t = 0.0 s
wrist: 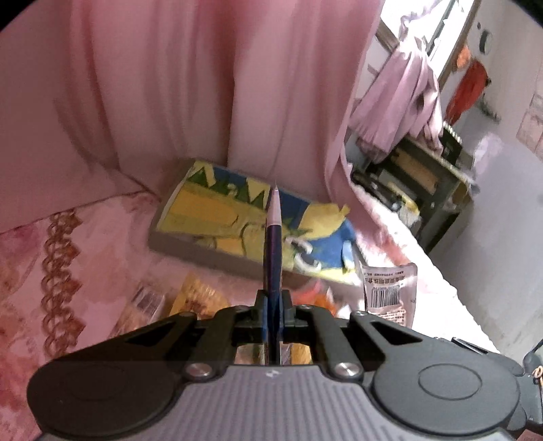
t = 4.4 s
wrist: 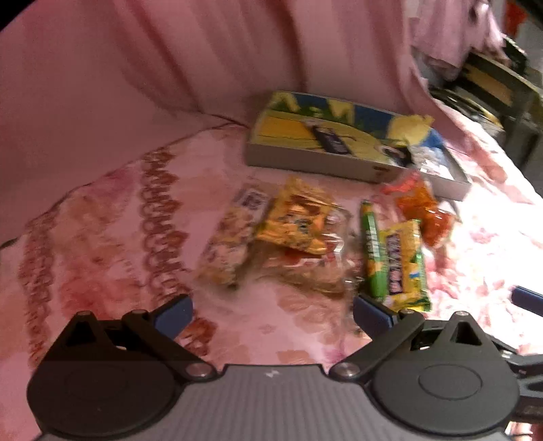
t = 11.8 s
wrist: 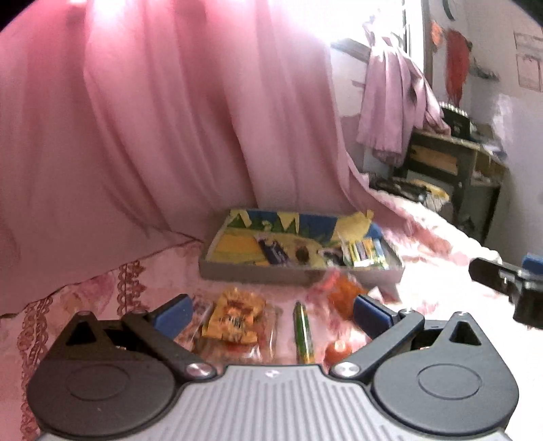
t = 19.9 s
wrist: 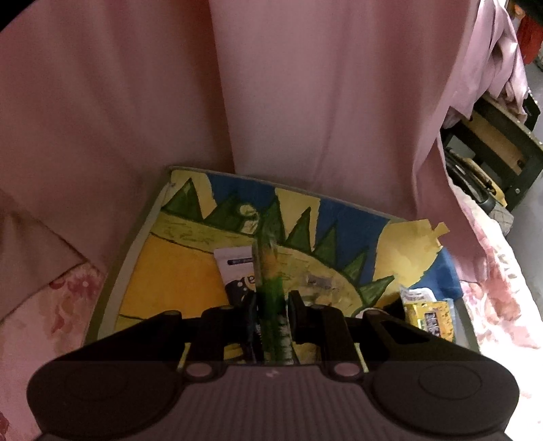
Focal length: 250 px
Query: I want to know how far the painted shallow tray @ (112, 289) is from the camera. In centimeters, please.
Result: 16.2 cm
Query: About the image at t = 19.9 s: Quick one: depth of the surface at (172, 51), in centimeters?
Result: 15.7 cm
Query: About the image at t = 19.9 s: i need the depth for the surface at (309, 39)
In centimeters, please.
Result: 15.8 cm
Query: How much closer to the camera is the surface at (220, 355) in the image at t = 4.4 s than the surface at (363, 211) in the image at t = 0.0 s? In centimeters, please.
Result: 37.5 cm
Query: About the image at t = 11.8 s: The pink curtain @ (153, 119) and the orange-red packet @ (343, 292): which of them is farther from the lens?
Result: the pink curtain
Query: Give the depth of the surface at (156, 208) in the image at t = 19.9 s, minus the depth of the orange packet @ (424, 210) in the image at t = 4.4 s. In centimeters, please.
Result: -4.4 cm
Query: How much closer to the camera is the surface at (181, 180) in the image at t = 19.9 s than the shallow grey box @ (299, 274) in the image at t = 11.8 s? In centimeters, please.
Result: 14.1 cm
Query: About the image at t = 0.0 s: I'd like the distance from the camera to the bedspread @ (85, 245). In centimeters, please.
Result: 25.2 cm
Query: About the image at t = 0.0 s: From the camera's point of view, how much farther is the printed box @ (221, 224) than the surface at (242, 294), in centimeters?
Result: 9.0 cm
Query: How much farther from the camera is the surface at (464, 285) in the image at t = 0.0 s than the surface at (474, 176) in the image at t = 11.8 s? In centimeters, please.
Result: 74.9 cm
